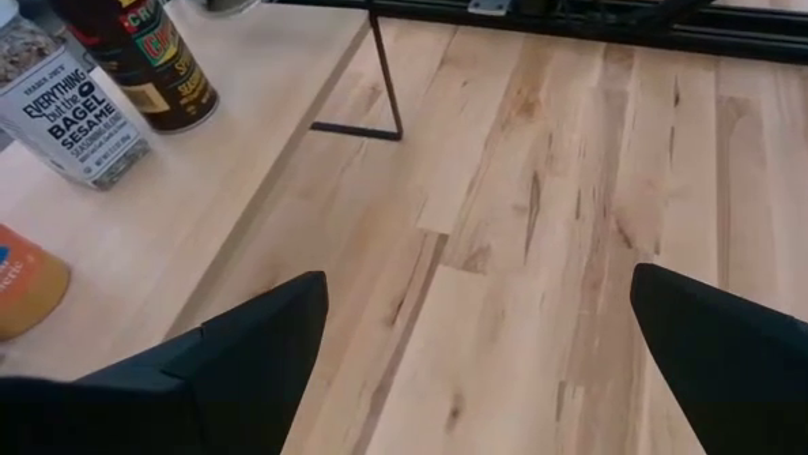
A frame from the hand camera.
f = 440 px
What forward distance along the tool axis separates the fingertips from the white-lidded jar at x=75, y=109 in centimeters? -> Around 14.1 cm
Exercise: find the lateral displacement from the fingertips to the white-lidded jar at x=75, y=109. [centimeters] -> Left 20.5 cm
